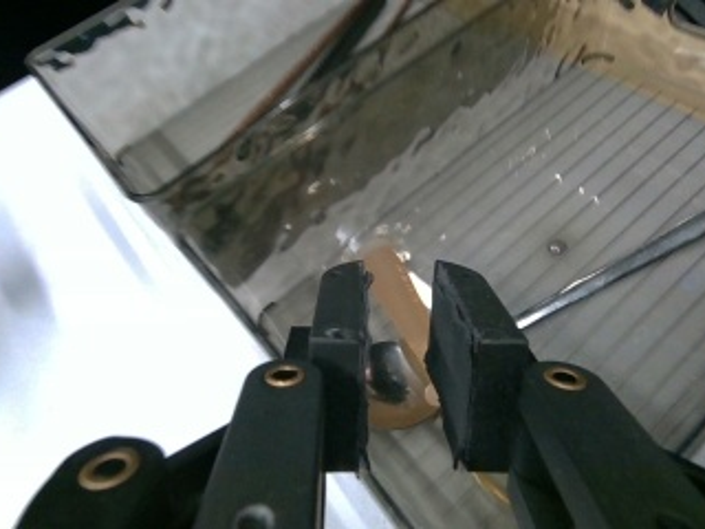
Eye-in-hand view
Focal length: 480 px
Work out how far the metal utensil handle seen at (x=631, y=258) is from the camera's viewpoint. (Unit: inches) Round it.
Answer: The metal utensil handle seen at (x=631, y=258) sits about 8in away.
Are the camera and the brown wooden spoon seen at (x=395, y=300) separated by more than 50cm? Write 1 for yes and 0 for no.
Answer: 0
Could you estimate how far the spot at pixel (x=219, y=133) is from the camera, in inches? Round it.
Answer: The depth is 12in.
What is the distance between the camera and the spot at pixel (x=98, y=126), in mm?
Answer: I'd estimate 301mm.
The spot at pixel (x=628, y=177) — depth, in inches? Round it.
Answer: Somewhere near 9in.
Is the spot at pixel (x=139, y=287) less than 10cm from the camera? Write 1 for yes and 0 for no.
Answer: 0
